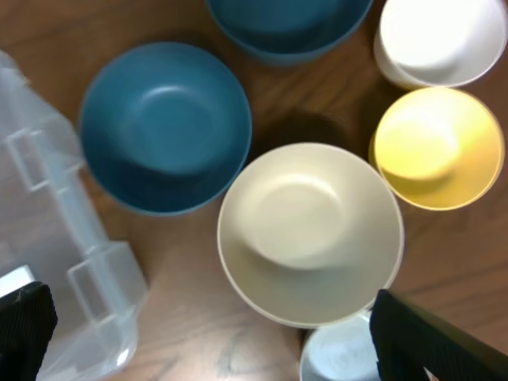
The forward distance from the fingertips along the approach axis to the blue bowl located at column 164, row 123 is 31.9 cm.
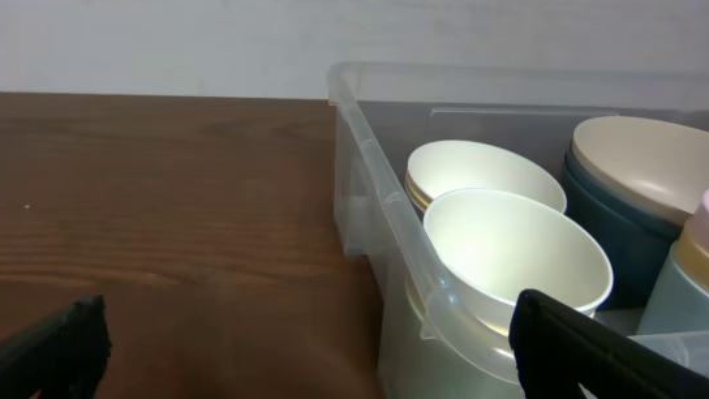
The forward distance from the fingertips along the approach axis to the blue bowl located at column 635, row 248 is 16.7 cm.
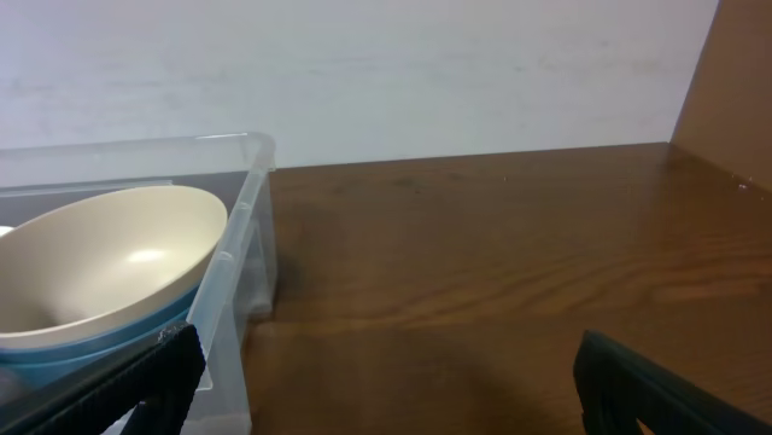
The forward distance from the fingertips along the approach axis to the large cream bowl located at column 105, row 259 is 20.2 cm.
